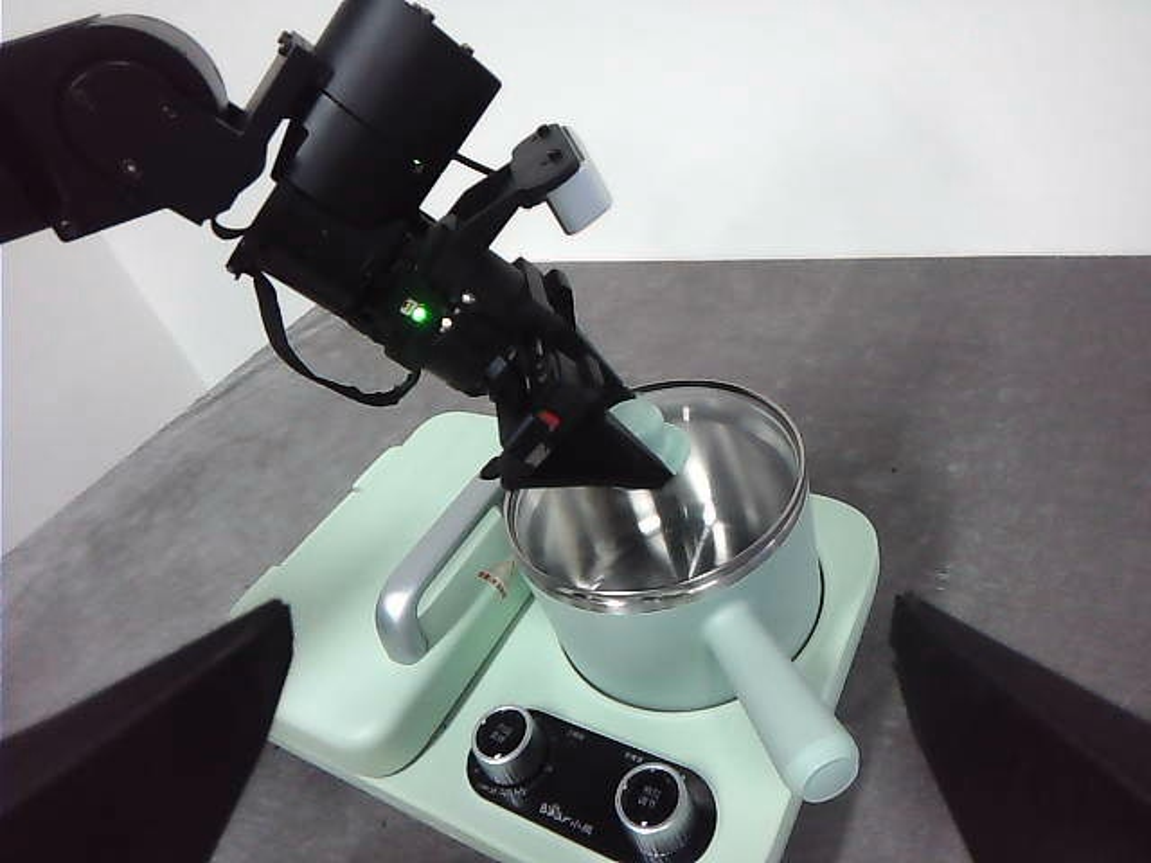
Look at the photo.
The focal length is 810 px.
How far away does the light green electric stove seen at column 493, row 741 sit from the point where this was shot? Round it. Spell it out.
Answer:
forty centimetres
